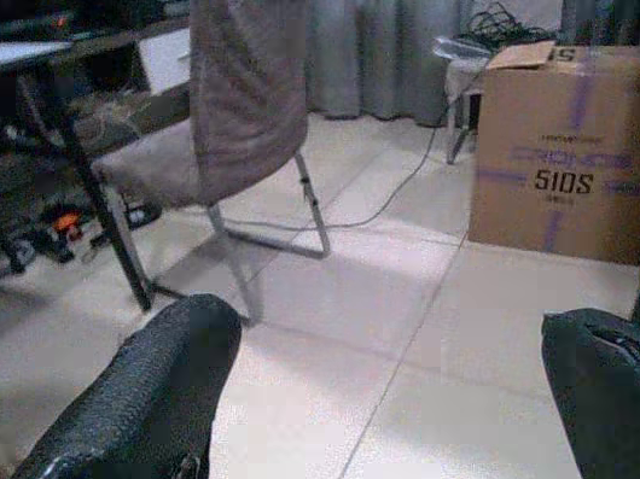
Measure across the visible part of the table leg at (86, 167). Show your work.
Physical span ≈ 63.8 cm
Endpoints: (39, 68), (150, 301)
Span in pixels = √((150 - 39)² + (301 - 68)²) = 258 px
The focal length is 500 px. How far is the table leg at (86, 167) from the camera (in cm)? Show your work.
Distance from the camera = focal length × physical span / span in pixels = 500 × 63.8 / 258 = 123.6 cm
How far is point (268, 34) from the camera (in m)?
0.982
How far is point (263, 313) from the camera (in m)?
1.362
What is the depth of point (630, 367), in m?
0.074
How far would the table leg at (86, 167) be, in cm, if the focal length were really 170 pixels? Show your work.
Distance from the camera = focal length × physical span / span in pixels = 170 × 63.8 / 258 = 42.0 cm
